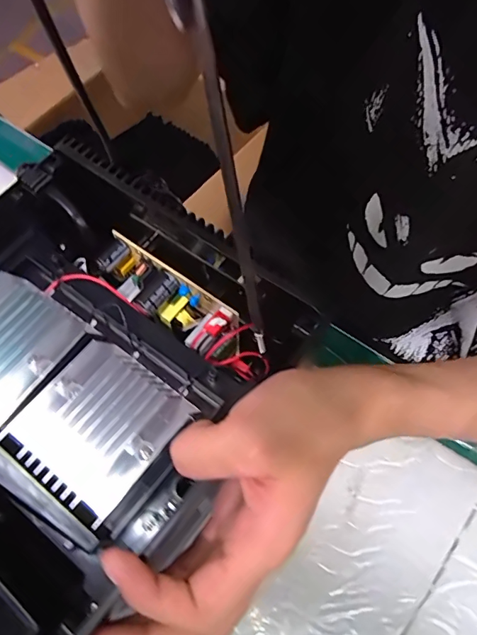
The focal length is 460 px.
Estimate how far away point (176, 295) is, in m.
0.27
